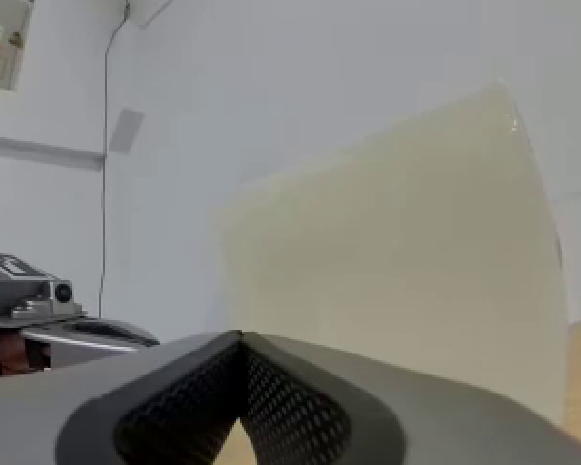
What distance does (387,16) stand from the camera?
570 millimetres

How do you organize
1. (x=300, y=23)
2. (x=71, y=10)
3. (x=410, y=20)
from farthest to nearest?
(x=71, y=10)
(x=300, y=23)
(x=410, y=20)

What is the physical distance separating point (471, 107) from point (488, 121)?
0.045 metres

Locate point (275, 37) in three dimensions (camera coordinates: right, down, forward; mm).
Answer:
(-28, -564, 714)

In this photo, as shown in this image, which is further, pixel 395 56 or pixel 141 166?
pixel 141 166

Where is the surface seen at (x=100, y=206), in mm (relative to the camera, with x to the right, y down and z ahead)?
(-749, -81, 979)

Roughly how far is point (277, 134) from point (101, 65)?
3.087ft

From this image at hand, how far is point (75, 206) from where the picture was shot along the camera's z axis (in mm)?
893

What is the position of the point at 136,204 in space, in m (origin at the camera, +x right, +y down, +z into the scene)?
(-0.606, -0.096, 1.025)

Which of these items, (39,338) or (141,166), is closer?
(39,338)

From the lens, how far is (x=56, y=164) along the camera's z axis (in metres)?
0.832

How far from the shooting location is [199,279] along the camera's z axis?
0.916 metres

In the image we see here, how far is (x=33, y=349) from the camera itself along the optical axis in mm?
166

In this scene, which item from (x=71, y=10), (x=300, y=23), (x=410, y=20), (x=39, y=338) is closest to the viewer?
(x=39, y=338)

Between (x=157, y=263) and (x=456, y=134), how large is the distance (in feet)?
3.260

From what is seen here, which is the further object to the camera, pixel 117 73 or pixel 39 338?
pixel 117 73

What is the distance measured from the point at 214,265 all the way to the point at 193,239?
118 millimetres

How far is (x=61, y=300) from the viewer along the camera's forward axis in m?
0.224

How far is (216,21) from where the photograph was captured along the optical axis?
0.801 meters

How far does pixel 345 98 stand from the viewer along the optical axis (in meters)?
0.655

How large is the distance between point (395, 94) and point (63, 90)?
118.3 cm

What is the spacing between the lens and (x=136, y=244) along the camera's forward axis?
3.361 feet

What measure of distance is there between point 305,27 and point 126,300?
1.173m
